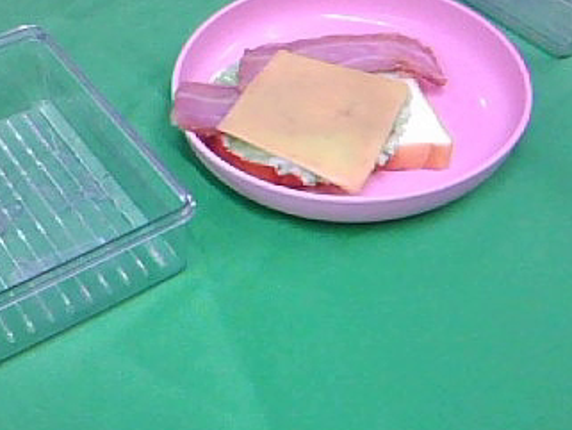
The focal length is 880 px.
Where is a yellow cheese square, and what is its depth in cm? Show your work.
Pixel: (325, 116)
Edges: (253, 78), (385, 141)
Span in the image = √((385 - 253)² + (141 - 78)²) = 146 px
Physical span ≈ 8.4 cm
Depth = focal length · physical span / span in the image = 880 · 8.4 / 146 = 50.6 cm
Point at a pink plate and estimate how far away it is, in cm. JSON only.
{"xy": [482, 107], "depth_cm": 53.7}
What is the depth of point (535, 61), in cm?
58.0
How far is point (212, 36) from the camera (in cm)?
56.2
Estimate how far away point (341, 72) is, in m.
0.51
